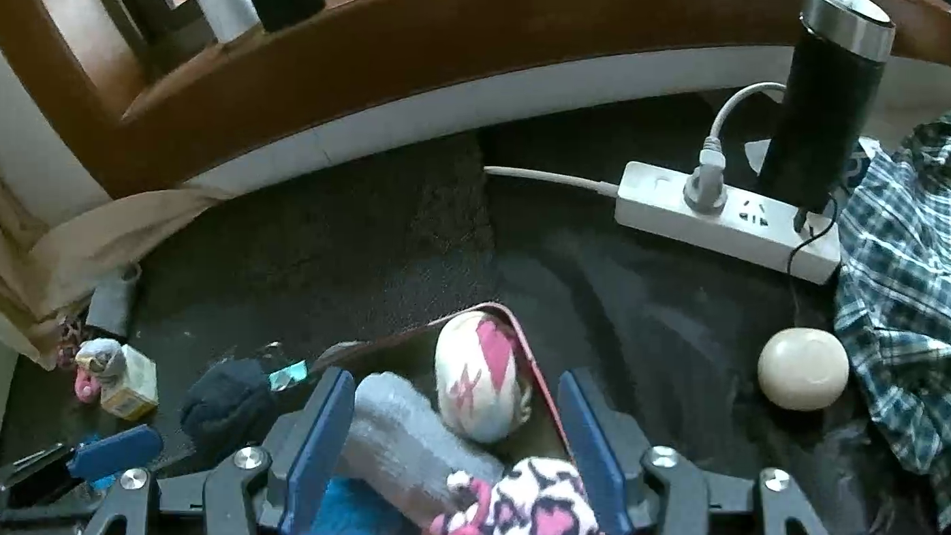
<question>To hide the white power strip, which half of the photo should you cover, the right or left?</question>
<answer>right</answer>
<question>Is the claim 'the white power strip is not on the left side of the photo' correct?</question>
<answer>yes</answer>
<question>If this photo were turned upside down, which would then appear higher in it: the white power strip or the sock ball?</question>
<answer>the sock ball</answer>
